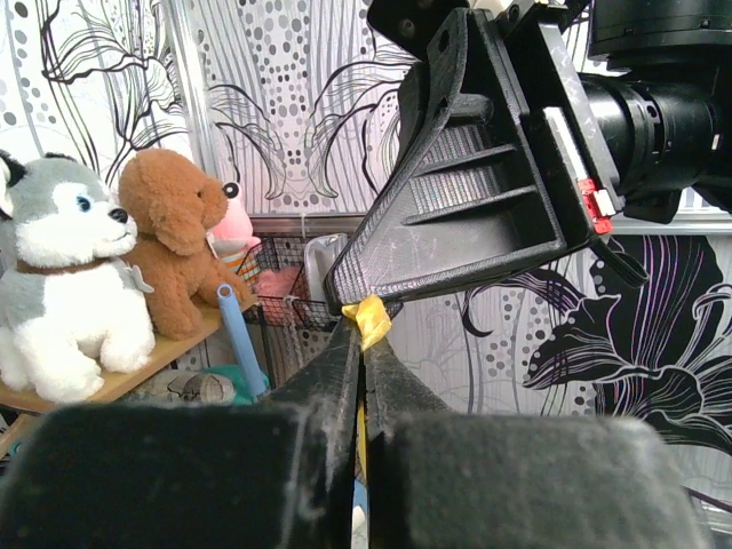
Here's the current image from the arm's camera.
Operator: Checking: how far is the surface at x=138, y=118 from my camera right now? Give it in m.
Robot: about 0.710 m
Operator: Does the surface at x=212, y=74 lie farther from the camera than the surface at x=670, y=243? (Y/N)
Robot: Y
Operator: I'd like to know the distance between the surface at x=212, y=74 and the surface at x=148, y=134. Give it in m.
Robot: about 0.161 m
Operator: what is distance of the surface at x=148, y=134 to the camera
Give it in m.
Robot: about 0.729 m
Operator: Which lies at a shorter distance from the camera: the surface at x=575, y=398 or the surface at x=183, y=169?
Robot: the surface at x=183, y=169
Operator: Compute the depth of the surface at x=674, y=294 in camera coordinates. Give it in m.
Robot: about 0.607 m
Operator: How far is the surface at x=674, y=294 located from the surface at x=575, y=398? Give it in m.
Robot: about 0.224 m
